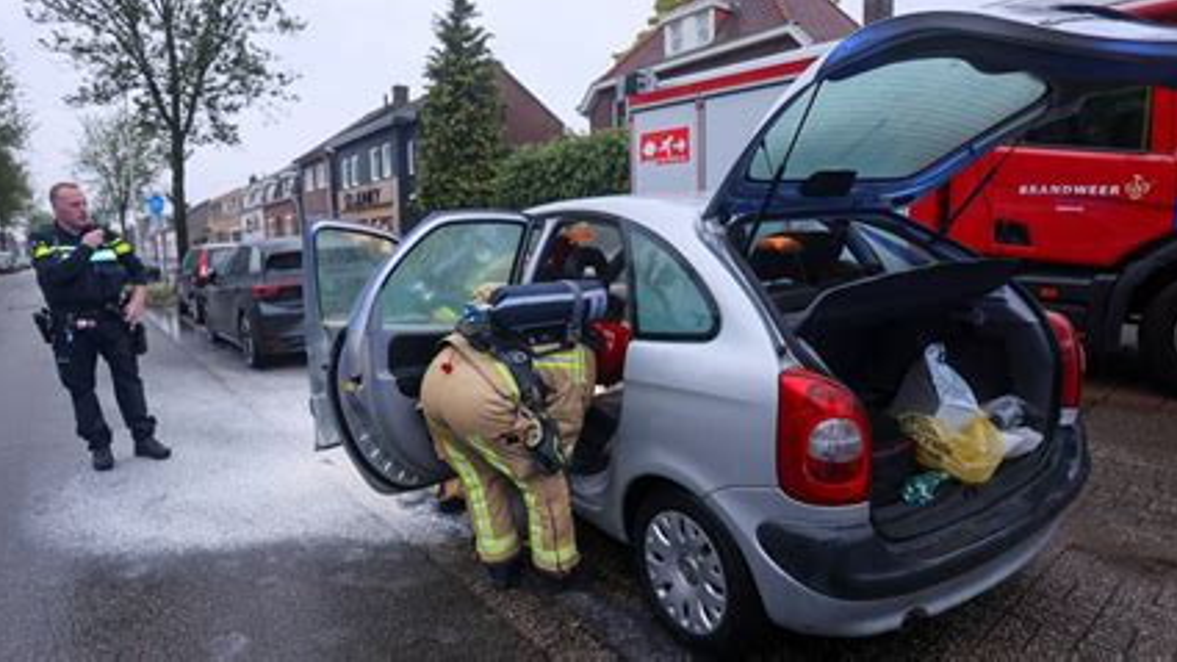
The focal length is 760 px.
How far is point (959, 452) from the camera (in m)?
2.580
